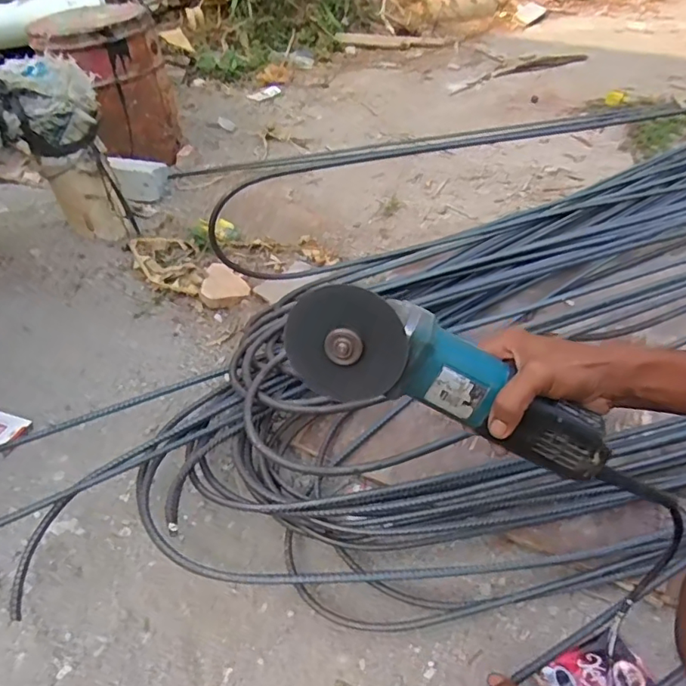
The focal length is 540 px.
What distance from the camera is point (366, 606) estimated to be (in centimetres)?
58.8

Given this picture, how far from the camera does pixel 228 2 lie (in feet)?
7.14

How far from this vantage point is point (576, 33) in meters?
2.26

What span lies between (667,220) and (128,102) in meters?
1.22

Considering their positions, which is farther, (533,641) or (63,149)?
(63,149)

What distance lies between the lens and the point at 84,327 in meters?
0.92

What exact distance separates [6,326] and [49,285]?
0.398 ft

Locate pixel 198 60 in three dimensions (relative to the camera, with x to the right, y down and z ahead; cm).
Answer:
(-56.4, -110.4, 210.9)

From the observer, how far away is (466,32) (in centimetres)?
234.1

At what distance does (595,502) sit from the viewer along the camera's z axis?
0.61m

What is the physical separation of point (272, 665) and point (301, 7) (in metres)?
2.32

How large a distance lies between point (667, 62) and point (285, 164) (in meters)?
1.53

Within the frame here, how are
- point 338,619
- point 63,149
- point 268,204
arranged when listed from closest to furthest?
point 338,619, point 63,149, point 268,204

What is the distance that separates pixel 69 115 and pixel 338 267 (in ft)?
1.79

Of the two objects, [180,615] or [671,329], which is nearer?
[180,615]

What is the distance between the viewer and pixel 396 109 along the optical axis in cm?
171.6

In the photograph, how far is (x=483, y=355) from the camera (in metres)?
0.45

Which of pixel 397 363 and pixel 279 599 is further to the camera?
pixel 279 599

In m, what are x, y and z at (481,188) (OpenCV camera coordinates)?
(0.337, -0.376, 1.315)

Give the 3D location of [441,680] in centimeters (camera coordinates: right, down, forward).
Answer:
(10.1, 34.5, 55.3)

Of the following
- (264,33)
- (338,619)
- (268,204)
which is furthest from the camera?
(264,33)

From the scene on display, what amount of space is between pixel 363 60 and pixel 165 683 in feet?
7.27

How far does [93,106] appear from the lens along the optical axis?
3.296 ft
